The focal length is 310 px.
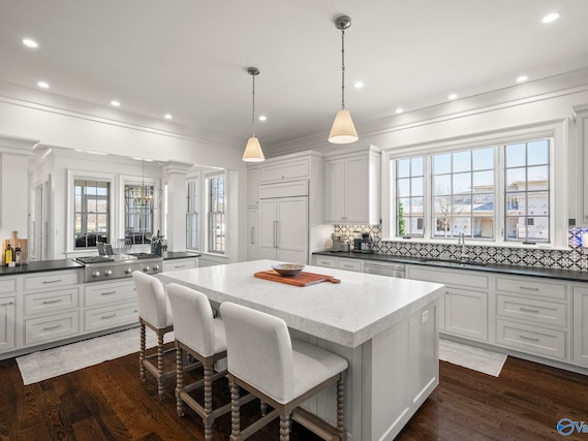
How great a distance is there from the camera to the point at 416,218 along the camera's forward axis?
4639mm

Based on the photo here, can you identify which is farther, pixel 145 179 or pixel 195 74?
pixel 145 179

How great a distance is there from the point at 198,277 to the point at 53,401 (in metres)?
1.48

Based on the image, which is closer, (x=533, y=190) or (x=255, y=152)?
(x=255, y=152)

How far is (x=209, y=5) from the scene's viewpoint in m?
2.29

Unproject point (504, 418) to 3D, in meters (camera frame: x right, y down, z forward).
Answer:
(1.54, 1.45, 2.31)

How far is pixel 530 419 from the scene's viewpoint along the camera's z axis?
7.55 feet

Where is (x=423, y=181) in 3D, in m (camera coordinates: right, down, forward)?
(1.86, -0.57, 4.55)

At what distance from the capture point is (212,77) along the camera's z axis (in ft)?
11.2

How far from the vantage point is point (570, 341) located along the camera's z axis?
299cm

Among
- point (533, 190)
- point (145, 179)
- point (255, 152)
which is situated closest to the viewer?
point (255, 152)

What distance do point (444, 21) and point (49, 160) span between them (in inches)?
266

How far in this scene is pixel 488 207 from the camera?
4022 mm

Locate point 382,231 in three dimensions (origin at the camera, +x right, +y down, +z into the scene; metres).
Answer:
(1.36, 0.17, 4.83)

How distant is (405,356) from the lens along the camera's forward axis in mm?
2062

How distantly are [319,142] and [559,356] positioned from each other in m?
4.23

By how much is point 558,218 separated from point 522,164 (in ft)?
2.39

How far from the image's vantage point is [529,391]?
8.73 ft

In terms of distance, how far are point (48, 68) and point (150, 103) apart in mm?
1147

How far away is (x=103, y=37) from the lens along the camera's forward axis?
8.72 ft

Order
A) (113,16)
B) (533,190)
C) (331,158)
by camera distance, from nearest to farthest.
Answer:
(113,16), (533,190), (331,158)

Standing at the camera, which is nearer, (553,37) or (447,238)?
(553,37)

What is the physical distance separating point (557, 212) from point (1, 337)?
5.98 m
